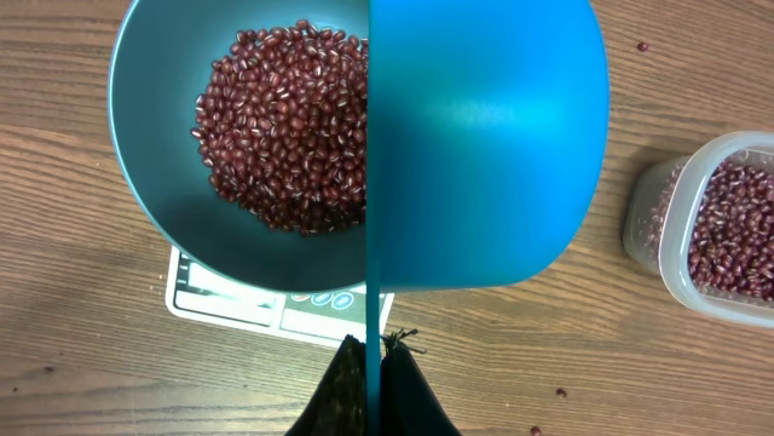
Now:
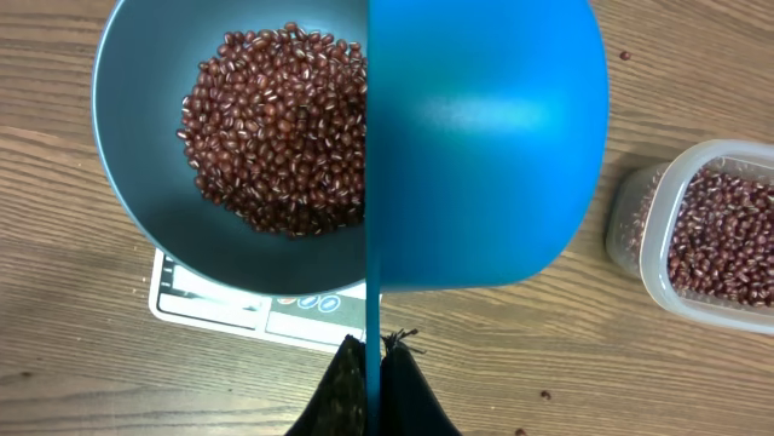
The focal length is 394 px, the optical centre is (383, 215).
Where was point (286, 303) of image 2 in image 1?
[299, 300]
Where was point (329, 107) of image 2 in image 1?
[341, 103]
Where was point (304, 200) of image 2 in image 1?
[317, 197]
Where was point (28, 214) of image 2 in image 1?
[49, 214]
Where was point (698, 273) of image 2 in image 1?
[720, 269]
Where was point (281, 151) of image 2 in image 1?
[293, 149]
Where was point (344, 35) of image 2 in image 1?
[355, 32]
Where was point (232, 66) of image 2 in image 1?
[245, 64]
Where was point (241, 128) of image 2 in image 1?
[254, 126]
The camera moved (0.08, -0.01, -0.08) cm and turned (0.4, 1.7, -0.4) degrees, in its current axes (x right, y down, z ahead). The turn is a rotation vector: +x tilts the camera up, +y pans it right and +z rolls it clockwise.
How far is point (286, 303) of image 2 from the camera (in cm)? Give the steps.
In image 1: (299, 300)
Lens distortion: small
Corrected for the turn = (299, 300) rotated by (-0.4, -1.7, 0.4) degrees = (286, 303)
Parallax in x = 286 - 286 = 0 px, too small to triangulate
Estimated depth ≈ 27.0 cm
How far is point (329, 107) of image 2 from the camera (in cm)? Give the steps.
In image 1: (341, 103)
Lens distortion: small
Corrected for the turn = (341, 103) rotated by (-0.4, -1.7, 0.4) degrees = (330, 105)
Parallax in y = 105 - 107 = -2 px, too small to triangulate
Estimated depth ≈ 21.8 cm
